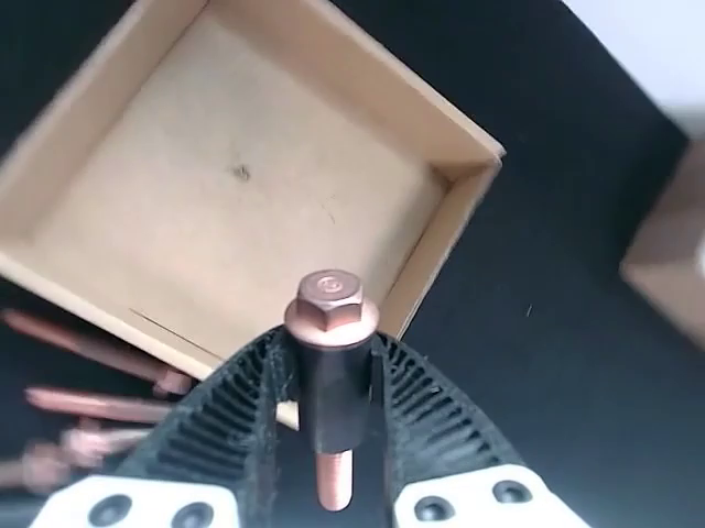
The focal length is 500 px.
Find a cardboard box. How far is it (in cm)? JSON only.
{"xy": [221, 220], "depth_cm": 23.7}
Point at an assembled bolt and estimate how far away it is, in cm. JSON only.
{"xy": [332, 307], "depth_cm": 11.7}
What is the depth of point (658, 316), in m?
0.320
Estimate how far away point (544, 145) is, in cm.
30.4
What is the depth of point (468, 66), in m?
0.290
